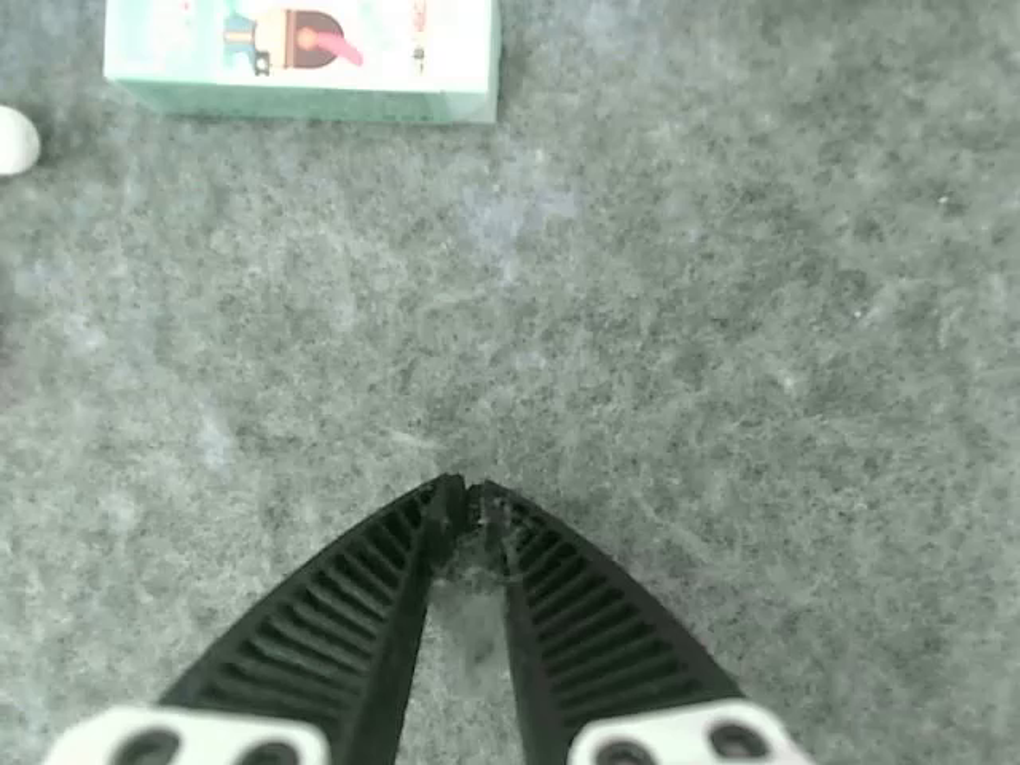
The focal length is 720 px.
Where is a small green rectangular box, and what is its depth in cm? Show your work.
Location: (309, 59)
Endpoints: (105, 61), (498, 61)
Size in pixels = 498 − 105 = 393 px
Actual size ≈ 5.9 cm
Depth = focal length × actual size ÷ size in pixels = 720 × 5.9 ÷ 393 = 10.8 cm
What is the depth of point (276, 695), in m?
0.080
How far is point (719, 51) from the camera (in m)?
0.122
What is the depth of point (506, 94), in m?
0.122
